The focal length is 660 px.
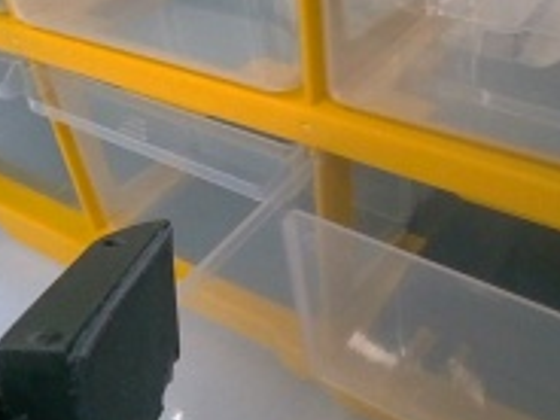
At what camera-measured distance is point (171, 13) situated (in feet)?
0.627

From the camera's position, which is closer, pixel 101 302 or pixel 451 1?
pixel 101 302

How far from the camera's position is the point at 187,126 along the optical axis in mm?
208

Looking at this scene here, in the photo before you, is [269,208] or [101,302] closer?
[101,302]

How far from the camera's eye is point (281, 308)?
7.44 inches

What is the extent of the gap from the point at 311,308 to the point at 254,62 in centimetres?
7.2

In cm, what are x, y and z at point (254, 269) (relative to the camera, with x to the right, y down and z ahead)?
(-0.6, 1.5, 17.2)

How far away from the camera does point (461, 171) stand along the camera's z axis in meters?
0.155

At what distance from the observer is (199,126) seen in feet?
0.674

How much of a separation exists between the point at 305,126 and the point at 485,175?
5.1cm

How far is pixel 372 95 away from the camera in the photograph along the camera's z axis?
16.4 centimetres

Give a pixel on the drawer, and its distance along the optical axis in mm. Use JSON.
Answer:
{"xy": [448, 372], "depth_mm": 175}

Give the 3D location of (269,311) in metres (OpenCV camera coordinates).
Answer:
(-0.003, 0.028, 0.184)

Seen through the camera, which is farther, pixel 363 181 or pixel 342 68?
pixel 363 181

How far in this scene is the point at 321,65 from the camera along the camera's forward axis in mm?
168

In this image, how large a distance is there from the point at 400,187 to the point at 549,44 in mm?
61

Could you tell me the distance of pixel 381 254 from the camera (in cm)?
16.2

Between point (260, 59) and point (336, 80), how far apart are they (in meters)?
0.024
